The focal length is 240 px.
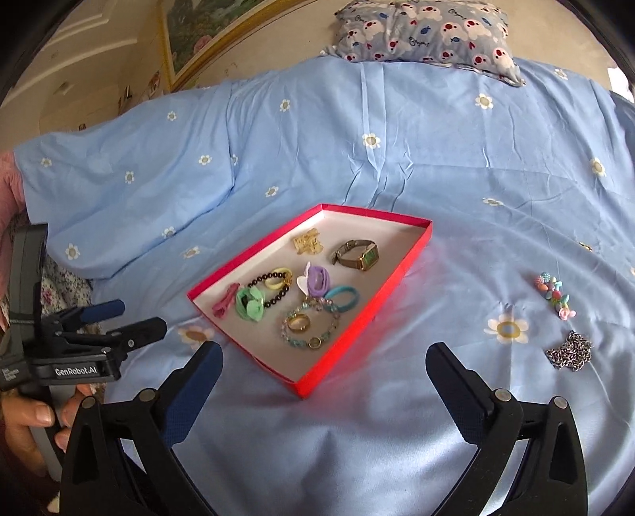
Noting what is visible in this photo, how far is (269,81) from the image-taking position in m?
0.662

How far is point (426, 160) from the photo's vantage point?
494mm

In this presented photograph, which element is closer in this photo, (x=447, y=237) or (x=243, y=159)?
(x=447, y=237)

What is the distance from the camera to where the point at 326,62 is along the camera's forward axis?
20.98 inches

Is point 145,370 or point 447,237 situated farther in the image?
point 447,237

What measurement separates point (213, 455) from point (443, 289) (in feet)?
0.872

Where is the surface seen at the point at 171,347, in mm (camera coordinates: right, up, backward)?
(-167, -83, -222)

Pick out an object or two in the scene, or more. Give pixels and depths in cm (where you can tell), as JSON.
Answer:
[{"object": "pale bead bracelet", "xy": [312, 325]}, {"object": "patterned pillow", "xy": [424, 31]}, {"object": "colourful bead string", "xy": [556, 296]}, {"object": "silver chain", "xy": [570, 351]}, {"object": "blue flowered cover", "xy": [357, 158], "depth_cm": 56.5}, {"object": "watch", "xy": [357, 254]}]

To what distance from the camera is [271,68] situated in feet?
2.580

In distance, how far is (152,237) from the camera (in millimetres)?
603

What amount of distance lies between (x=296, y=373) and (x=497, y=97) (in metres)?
0.700

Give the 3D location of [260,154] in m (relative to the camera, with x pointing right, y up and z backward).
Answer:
(-0.212, 0.400, -0.747)

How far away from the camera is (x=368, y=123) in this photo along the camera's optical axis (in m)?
0.534

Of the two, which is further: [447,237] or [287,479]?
[447,237]

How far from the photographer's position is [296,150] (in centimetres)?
66.2

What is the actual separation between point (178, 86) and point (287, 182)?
1.453m

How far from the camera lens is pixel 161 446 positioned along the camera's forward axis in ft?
0.133

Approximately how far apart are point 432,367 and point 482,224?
0.310m
